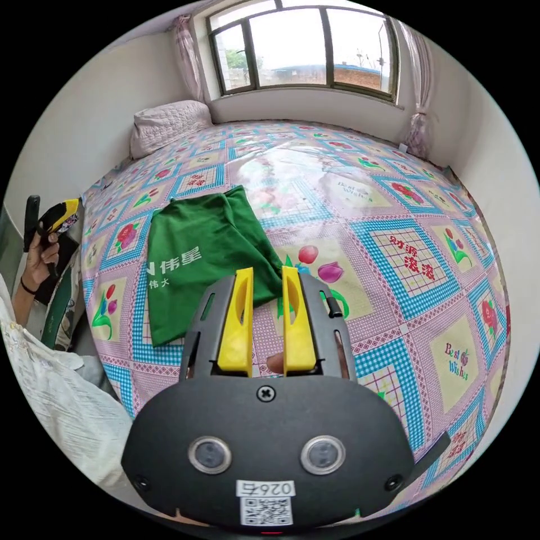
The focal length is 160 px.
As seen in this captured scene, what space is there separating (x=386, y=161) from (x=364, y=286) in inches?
38.35

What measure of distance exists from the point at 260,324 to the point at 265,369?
0.081 metres

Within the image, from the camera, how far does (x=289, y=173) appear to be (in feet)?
1.872

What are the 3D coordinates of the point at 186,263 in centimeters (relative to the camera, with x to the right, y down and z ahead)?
(-20.8, -2.4, 34.9)

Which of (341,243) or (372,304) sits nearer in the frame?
(372,304)

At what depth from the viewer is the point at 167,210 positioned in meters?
0.444

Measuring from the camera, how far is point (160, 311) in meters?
0.292

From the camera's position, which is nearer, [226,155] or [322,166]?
[322,166]

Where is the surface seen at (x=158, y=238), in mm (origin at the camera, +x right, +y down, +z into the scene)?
(-337, -104, 389)

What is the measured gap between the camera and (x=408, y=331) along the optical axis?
0.240 m

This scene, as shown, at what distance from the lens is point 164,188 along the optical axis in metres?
0.645

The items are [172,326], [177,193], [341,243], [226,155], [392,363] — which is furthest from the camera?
[226,155]

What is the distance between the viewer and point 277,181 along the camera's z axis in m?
0.537

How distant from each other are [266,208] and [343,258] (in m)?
0.266

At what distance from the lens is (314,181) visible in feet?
1.733

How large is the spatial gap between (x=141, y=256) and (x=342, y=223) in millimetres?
623

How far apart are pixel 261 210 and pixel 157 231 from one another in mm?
332

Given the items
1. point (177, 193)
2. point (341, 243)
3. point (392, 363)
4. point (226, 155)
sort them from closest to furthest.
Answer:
point (392, 363) < point (341, 243) < point (177, 193) < point (226, 155)

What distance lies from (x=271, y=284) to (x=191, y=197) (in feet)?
1.683

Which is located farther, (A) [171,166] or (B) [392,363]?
(A) [171,166]

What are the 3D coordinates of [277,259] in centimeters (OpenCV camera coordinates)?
(0.9, -3.0, 32.9)

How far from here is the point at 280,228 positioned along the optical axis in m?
0.405

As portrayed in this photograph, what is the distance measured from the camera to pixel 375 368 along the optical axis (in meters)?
0.220
